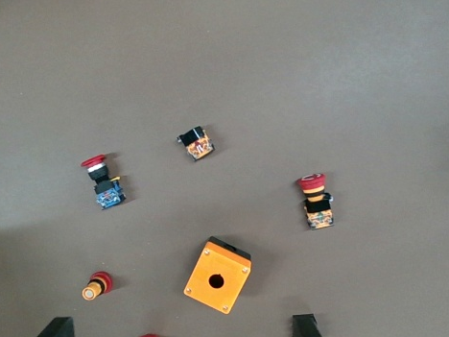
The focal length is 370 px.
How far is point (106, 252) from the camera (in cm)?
60.4
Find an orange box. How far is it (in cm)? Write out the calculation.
Pixel: (222, 271)
Endpoints: (196, 264), (241, 286)
Span in pixels = √((241 − 196)² + (286 − 264)²) = 50 px
Real span ≈ 7.1 cm
Depth = focal length × real span ÷ span in pixels = 370 × 7.1 ÷ 50 = 52.5 cm
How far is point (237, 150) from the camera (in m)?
0.55
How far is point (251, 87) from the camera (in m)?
0.53
